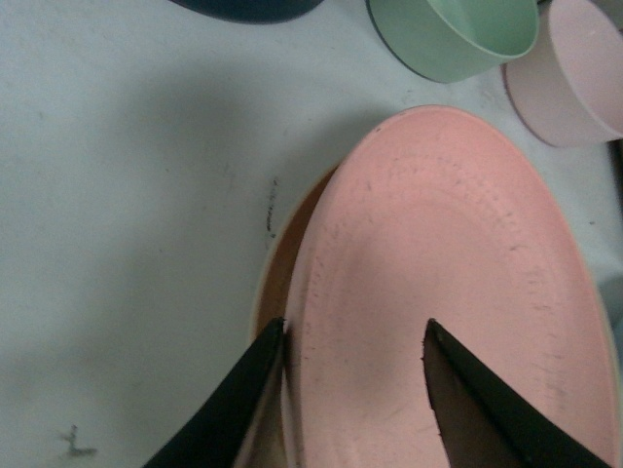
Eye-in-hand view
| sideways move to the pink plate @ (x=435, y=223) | right 5.2cm |
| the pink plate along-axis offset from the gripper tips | 9.2cm |
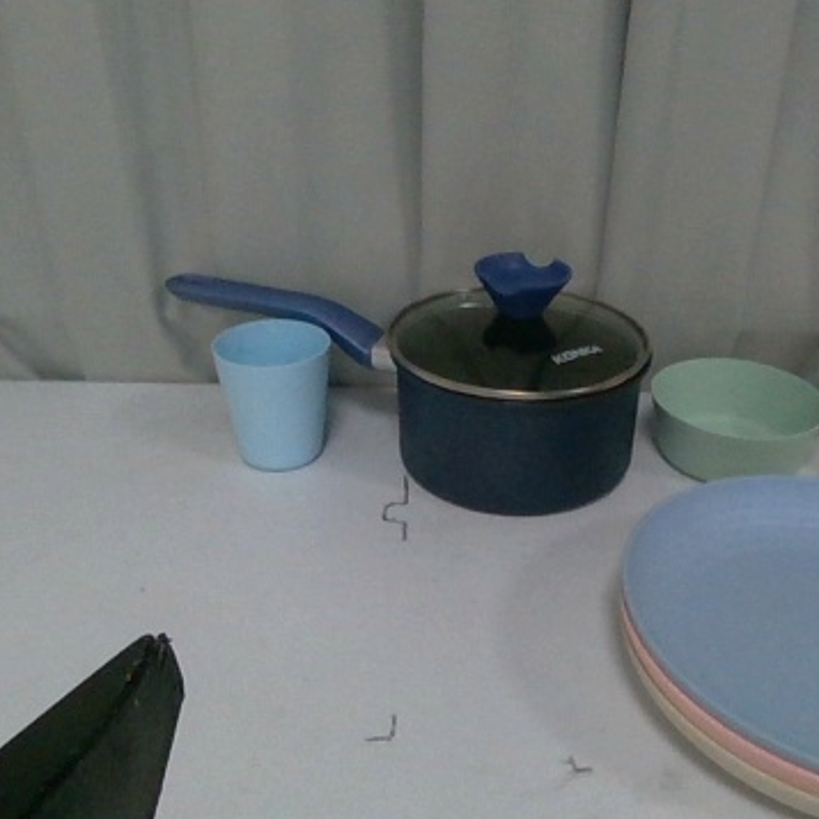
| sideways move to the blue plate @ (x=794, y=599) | right 17.8cm |
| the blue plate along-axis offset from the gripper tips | 30.9cm |
